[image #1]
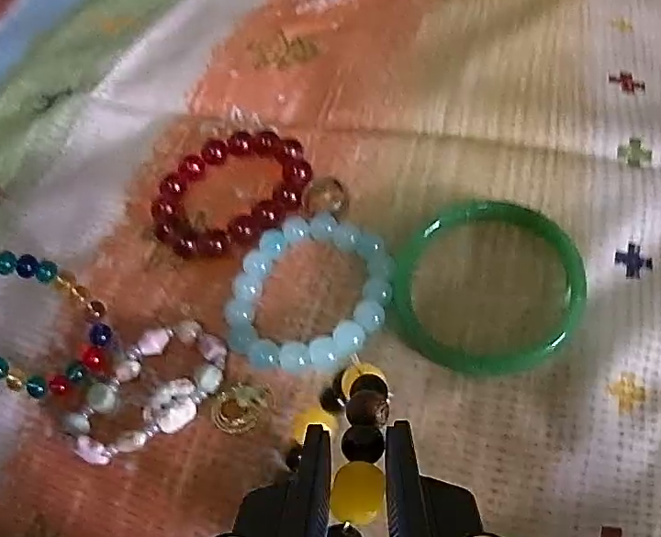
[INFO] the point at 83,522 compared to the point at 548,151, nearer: the point at 83,522
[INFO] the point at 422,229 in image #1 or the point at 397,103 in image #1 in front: the point at 422,229 in image #1
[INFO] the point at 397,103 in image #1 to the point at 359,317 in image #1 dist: 11.8 cm
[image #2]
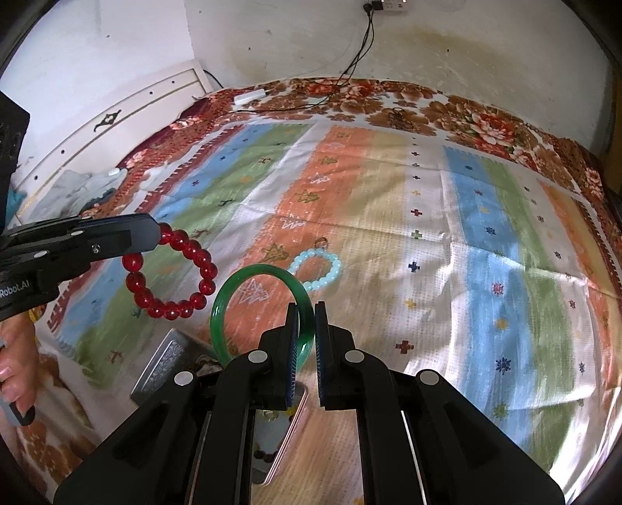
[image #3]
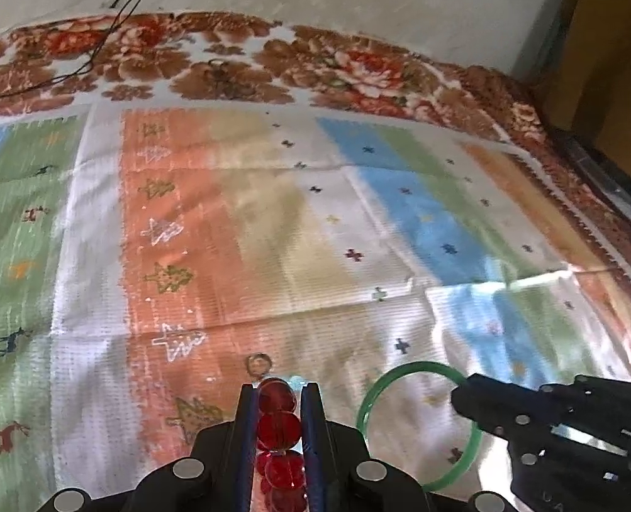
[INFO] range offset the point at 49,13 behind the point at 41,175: 23.1 cm
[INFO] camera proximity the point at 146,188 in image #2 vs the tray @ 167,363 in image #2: the tray @ 167,363 in image #2
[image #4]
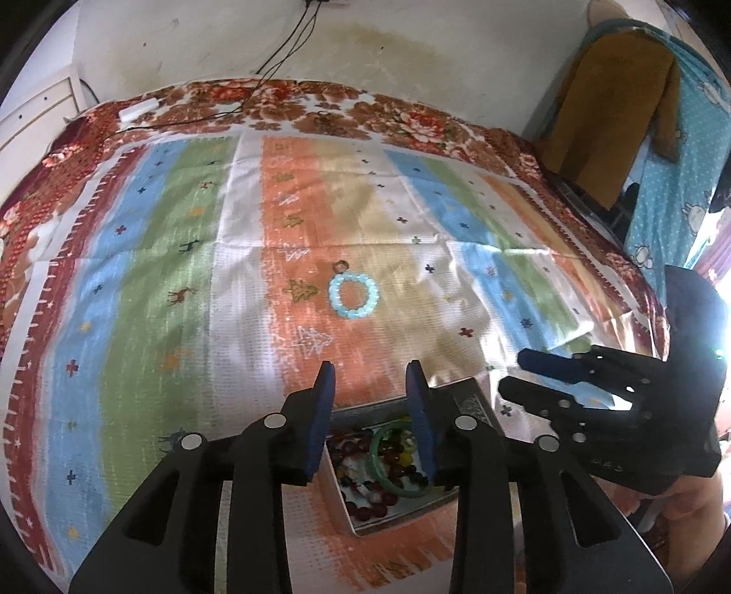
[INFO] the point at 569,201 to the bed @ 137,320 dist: 139.4 cm
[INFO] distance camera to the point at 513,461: 6.2 cm
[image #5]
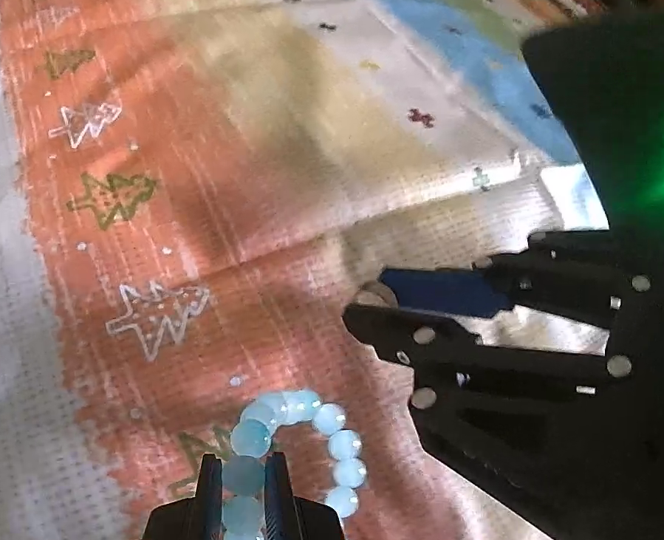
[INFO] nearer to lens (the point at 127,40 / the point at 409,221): the point at 409,221
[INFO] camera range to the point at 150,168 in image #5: 20.6 cm
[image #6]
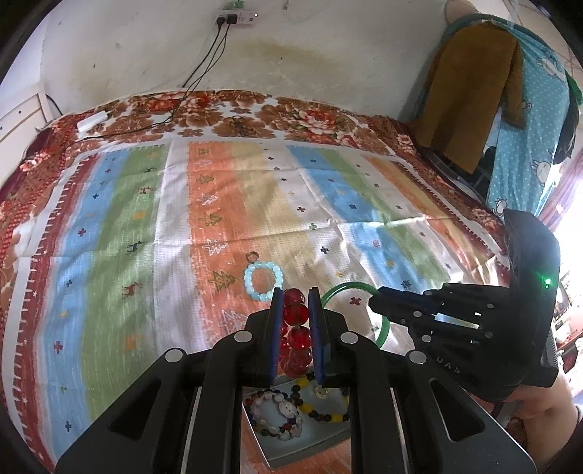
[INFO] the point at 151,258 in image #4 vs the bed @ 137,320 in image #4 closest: the bed @ 137,320 in image #4
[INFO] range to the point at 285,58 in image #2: 79.9 cm
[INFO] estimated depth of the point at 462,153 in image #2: 50.9 cm
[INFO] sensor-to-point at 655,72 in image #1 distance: 25.7 cm
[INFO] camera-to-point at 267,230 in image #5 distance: 20.2 cm
